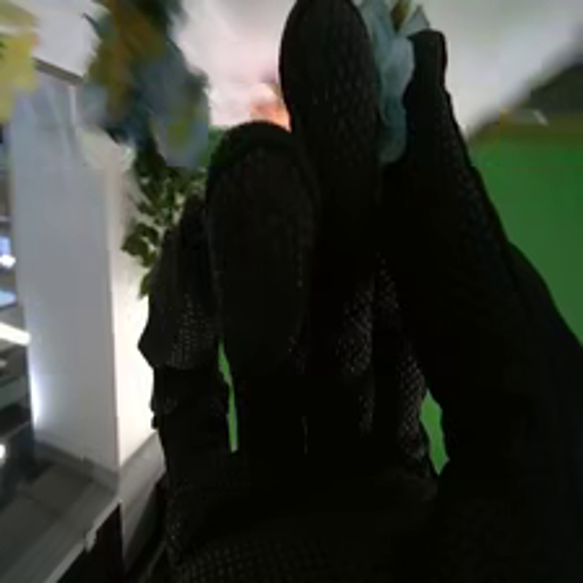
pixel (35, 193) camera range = 293.6 cm.
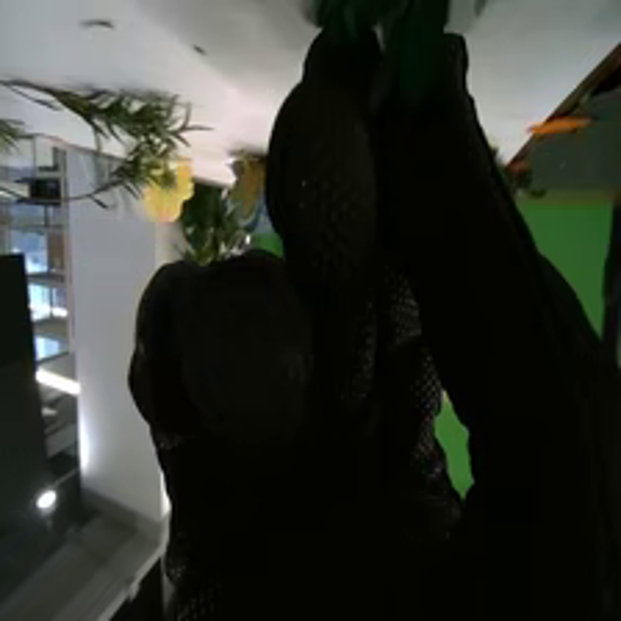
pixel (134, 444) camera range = 332.4 cm.
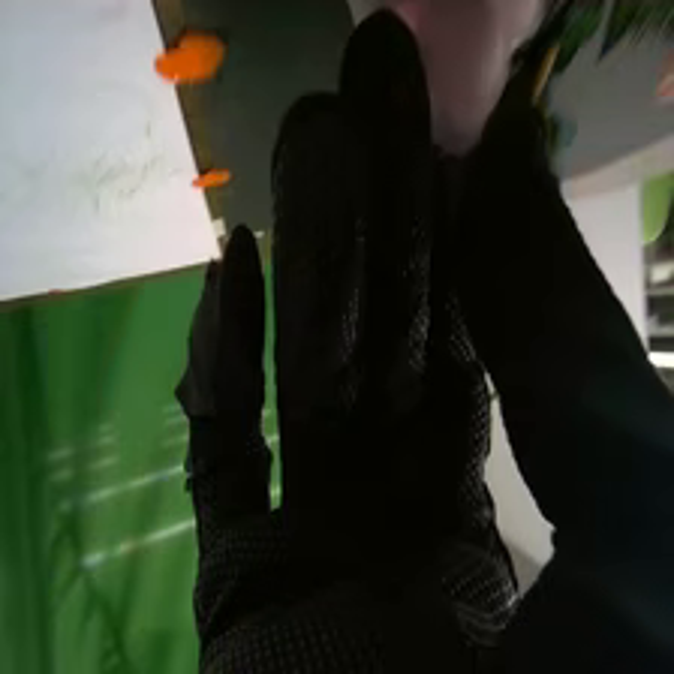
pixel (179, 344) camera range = 124.7 cm.
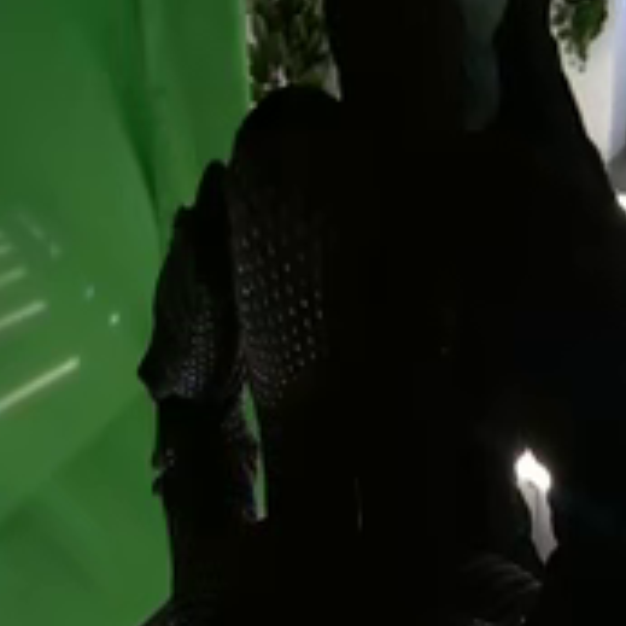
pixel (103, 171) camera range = 118.5 cm.
